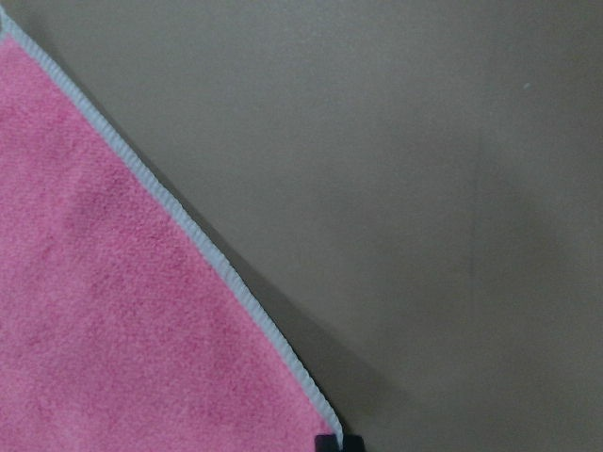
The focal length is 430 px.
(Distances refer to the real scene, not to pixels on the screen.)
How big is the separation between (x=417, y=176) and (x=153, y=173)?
0.358 feet

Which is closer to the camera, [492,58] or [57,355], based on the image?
[492,58]

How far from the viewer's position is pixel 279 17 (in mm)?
174

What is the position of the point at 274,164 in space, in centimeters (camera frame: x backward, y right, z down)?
(-17.5, -1.1, -2.4)

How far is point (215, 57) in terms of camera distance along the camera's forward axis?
0.587 feet

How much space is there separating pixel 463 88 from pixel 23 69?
19.0cm

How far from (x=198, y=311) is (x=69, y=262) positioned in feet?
0.207

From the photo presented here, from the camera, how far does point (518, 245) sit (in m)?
0.158

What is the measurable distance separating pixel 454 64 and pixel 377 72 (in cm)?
2.8

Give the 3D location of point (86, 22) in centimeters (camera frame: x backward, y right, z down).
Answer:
(-19.0, -9.4, -8.9)

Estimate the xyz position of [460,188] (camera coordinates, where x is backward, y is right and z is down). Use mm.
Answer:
(-162, 59, -13)

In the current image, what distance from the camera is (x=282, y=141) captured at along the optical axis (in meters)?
0.174

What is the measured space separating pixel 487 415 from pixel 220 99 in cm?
16.1

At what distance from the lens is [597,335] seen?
0.154 metres

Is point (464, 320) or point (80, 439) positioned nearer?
point (464, 320)

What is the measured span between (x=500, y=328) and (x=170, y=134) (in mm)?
151

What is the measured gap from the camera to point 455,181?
0.162 meters

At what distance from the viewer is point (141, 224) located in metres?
0.184

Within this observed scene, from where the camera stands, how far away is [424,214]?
0.539 ft

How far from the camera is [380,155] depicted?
16.7 cm
